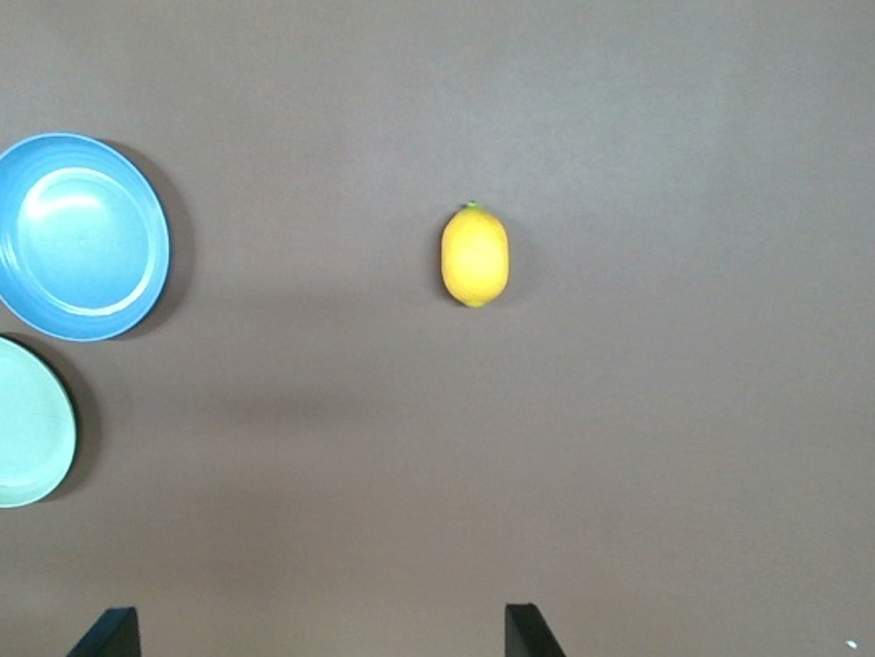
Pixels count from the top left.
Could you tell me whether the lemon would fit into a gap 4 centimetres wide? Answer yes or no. no
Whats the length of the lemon 9.3 centimetres
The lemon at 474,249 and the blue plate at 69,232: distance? 39.4 centimetres
